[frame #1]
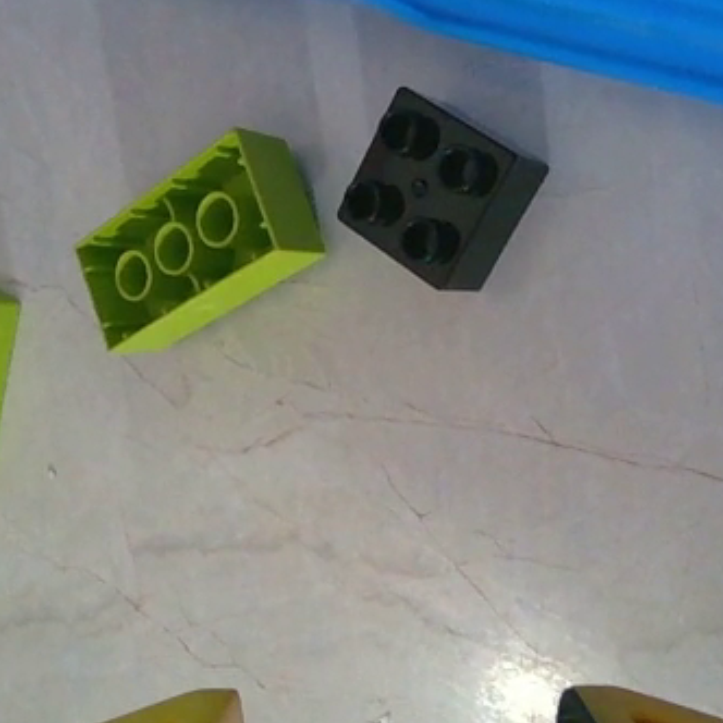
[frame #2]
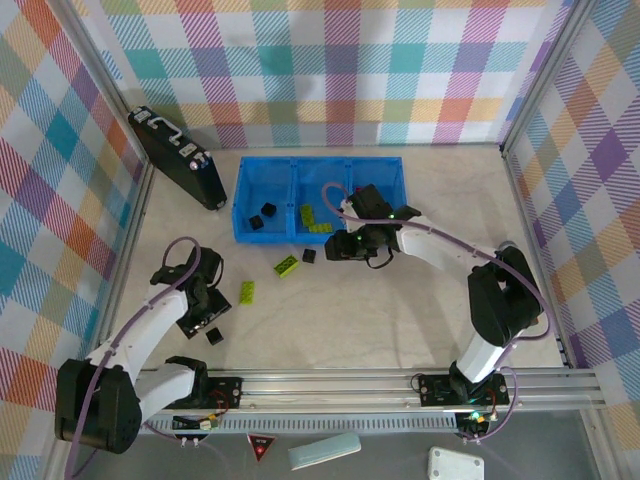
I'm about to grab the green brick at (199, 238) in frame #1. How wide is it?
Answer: 3.5cm.
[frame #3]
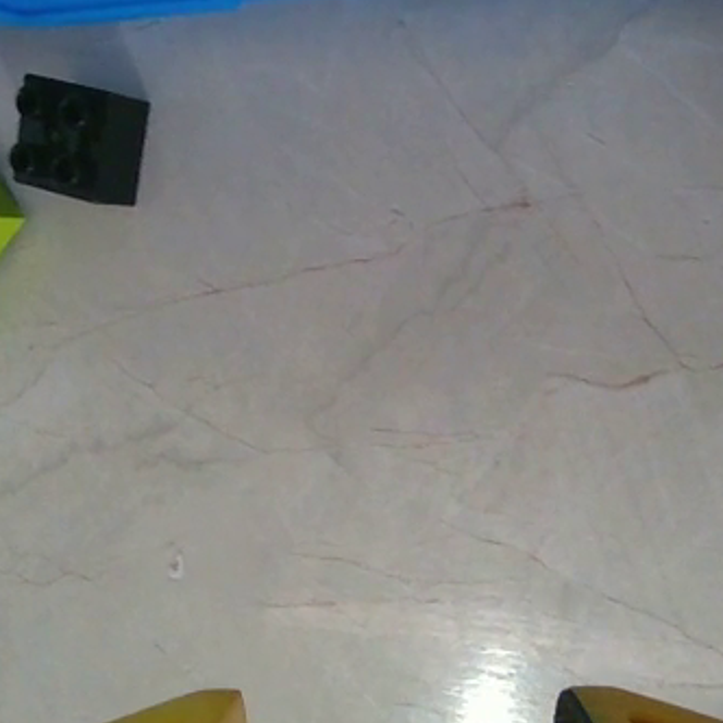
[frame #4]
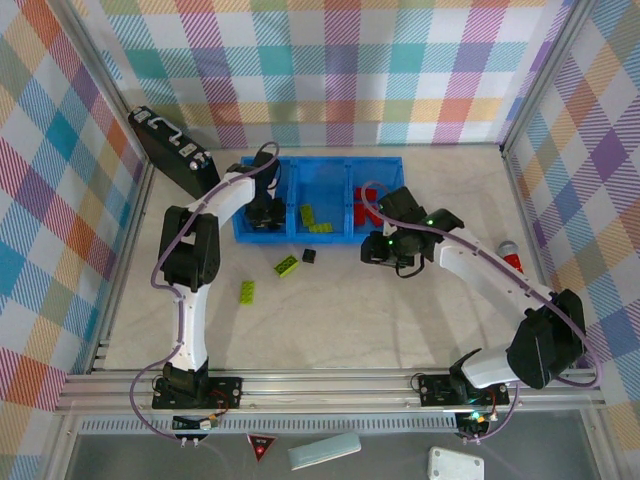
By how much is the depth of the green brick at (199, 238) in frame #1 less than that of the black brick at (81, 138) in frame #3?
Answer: 3.4cm.
